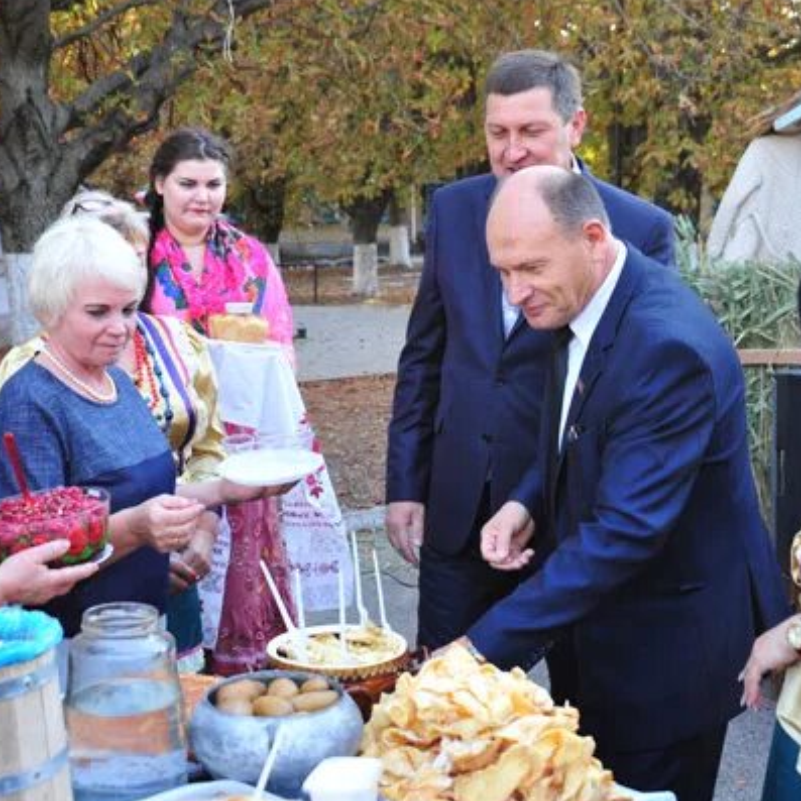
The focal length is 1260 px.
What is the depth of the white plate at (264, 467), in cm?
318.6
